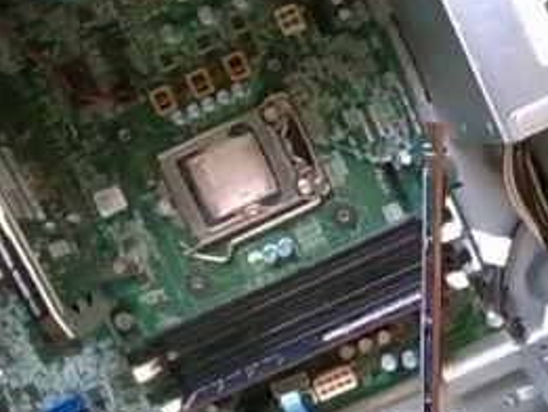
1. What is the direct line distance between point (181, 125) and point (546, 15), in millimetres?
That's roughly 198 mm.
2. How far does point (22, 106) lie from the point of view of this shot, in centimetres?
38.5 cm, roughly.
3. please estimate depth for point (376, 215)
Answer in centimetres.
The depth is 38.2 cm.
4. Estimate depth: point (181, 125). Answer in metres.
Looks like 0.387 m.
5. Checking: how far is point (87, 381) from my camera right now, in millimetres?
Estimated at 403 mm.
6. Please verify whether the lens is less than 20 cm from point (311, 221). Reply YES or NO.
NO
